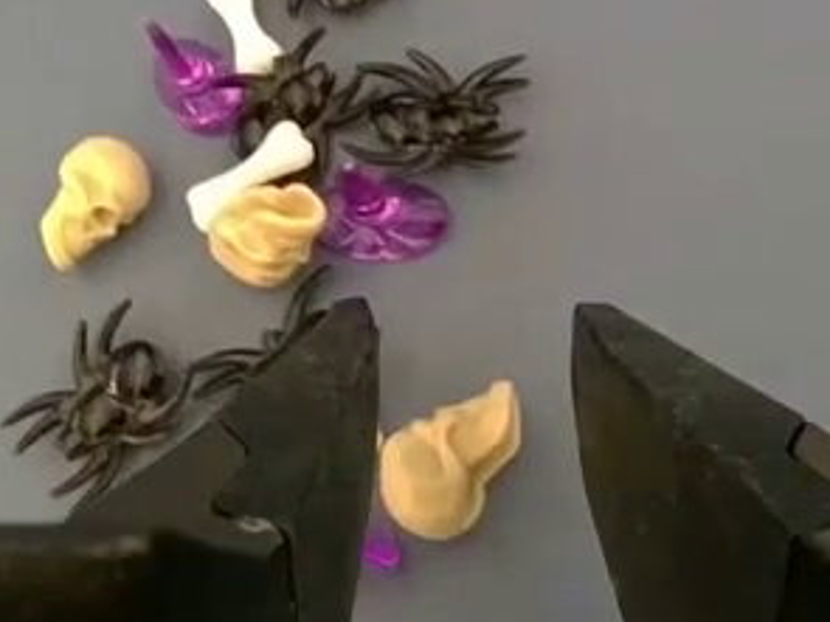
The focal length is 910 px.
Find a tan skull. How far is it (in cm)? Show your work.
Pixel: (448, 471)
Edges: (384, 505), (522, 435)
Size in pixels = sqrt((522 - 384)**2 + (505 - 435)**2) = 155 px
Real size ~ 2.2 cm
Depth = focal length * real size / size in pixels = 910 * 2.2 / 155 = 12.9 cm
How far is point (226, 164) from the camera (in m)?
0.168
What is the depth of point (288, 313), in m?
0.150
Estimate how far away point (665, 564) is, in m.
0.078
